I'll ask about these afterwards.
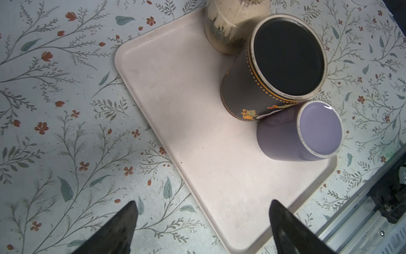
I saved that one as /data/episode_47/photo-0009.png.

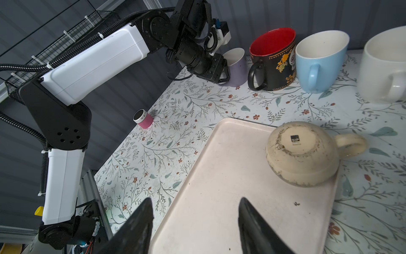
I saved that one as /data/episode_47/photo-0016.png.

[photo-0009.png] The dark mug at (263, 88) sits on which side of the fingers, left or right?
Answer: right
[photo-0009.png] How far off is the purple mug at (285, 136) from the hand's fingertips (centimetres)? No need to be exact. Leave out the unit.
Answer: 16
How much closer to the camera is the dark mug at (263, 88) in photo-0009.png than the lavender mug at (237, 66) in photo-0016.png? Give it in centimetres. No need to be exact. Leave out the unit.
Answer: 27
